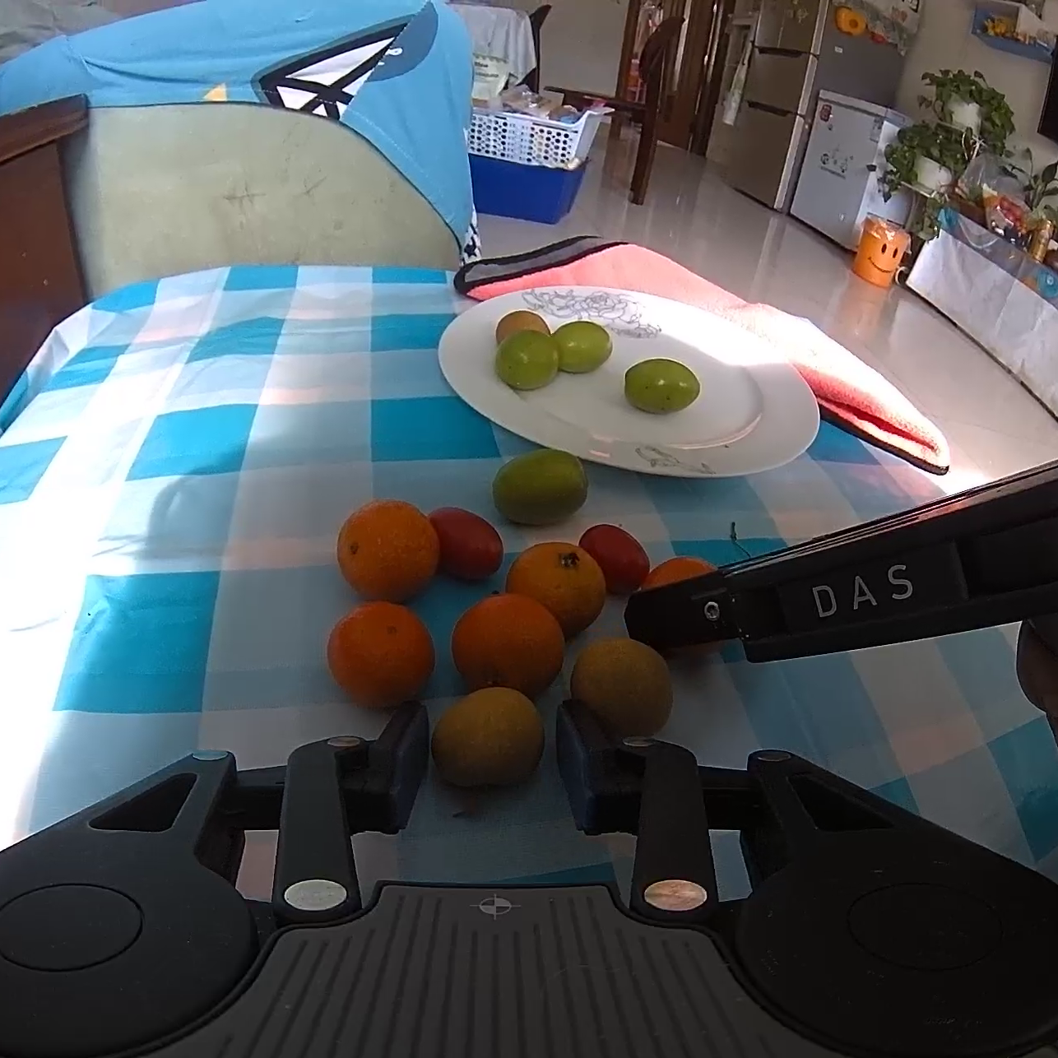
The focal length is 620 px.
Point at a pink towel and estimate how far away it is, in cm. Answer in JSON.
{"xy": [785, 330], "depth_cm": 34.2}
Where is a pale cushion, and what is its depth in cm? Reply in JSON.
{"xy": [250, 190], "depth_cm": 36.8}
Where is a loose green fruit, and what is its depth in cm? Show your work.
Location: (540, 488)
Opposite edges: (492, 488), (588, 488)
Apparent span = 588 − 492 = 96 px
Physical span ≈ 3.6 cm
Depth = focal length × physical span ÷ apparent span = 620 × 3.6 ÷ 96 = 23.2 cm
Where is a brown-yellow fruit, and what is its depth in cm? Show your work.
Location: (489, 737)
Opposite edges: (482, 688), (493, 787)
Apparent span = √((493 − 482)² + (787 − 688)²) = 100 px
Physical span ≈ 2.6 cm
Depth = focal length × physical span ÷ apparent span = 620 × 2.6 ÷ 100 = 16.1 cm
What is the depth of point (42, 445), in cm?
25.5
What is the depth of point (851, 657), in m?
0.204
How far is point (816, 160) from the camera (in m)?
2.136
